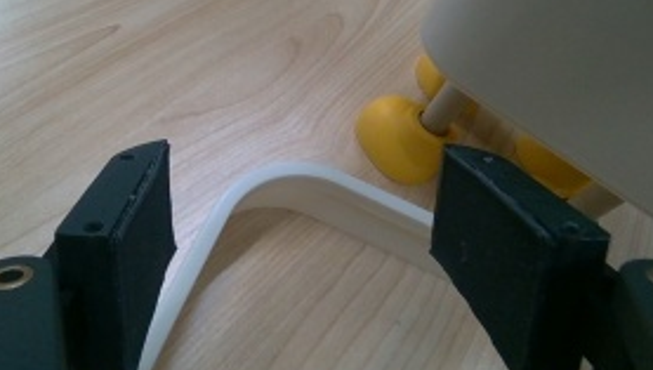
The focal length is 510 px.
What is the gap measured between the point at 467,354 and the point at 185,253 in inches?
4.51

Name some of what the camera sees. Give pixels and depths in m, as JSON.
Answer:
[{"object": "bin", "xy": [630, 20], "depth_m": 0.142}]

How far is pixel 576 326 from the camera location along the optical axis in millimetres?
79

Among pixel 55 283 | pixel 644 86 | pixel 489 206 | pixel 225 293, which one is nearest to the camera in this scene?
pixel 55 283

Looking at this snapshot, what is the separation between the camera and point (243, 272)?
7.51 inches

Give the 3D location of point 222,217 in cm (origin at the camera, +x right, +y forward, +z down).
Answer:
(-3.7, 18.0, 1.2)

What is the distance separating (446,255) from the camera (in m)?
0.103

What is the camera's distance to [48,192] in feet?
0.583

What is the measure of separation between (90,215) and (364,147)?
18.4cm

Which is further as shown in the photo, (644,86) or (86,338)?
(644,86)

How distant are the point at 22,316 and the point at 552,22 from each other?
0.150m

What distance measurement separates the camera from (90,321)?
0.232 feet

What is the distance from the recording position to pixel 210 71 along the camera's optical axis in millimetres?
241

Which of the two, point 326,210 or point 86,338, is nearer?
point 86,338

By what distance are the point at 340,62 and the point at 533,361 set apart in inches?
8.67

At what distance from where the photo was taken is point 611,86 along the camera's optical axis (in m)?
0.155

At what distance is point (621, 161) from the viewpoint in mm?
168

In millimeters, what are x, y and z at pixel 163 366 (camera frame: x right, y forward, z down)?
(-52, 162, 58)
